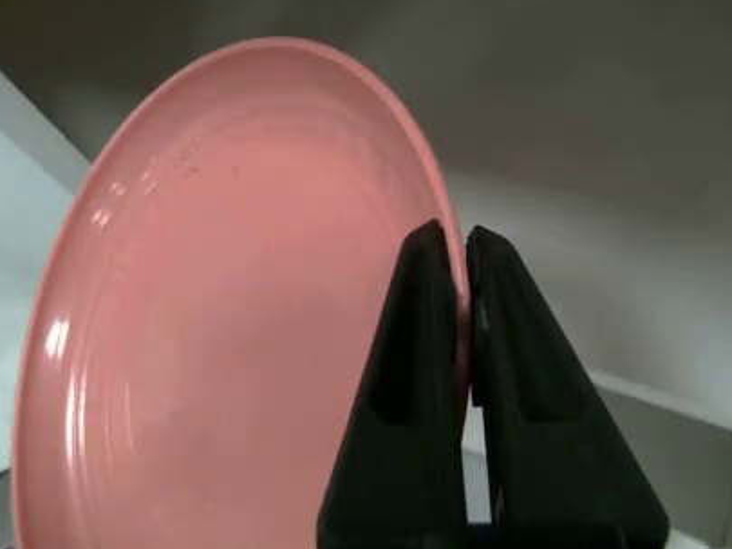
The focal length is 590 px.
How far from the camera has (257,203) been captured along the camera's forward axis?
0.16 metres

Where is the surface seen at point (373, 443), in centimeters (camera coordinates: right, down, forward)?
(0.1, 2.2, 7.6)

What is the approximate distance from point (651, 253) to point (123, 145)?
0.656ft

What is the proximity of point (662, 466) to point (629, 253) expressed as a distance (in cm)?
26.8

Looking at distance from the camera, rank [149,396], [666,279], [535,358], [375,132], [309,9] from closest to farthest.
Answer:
1. [535,358]
2. [375,132]
3. [149,396]
4. [666,279]
5. [309,9]

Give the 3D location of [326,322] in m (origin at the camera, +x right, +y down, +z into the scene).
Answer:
(-0.010, 0.012, 0.146)

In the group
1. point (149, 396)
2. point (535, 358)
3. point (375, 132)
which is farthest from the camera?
point (149, 396)

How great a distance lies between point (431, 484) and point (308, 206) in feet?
0.31

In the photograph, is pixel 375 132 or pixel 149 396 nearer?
pixel 375 132

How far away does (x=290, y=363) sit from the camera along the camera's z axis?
6.02 inches

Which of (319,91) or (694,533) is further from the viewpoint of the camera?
(694,533)

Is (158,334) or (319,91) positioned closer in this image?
(319,91)

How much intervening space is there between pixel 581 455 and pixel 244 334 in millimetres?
110

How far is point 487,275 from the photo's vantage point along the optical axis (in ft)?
0.33

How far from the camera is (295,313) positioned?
153mm

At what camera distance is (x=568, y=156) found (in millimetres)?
266

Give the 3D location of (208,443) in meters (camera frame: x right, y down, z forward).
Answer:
(-0.043, 0.047, 0.167)

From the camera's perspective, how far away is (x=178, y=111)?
17.0cm

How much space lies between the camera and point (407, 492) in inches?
2.74

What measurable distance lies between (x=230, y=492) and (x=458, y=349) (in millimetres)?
93

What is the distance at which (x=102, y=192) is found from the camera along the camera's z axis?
18.5cm

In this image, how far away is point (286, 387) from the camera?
0.502 ft

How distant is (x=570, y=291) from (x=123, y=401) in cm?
16.9
